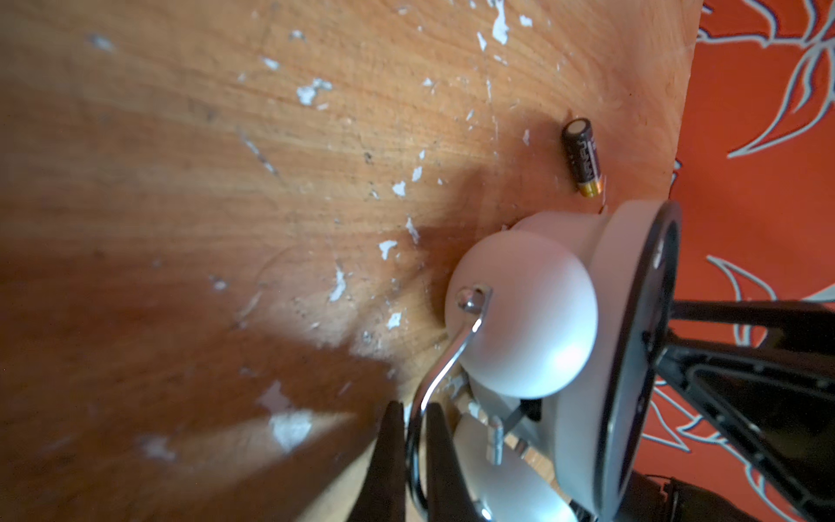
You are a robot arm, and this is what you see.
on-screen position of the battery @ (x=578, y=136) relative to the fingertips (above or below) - above
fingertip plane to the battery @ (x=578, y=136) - 10.3 centimetres
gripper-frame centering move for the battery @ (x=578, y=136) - right: 8.3 centimetres; up: 6.9 centimetres
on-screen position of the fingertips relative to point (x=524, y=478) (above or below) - above
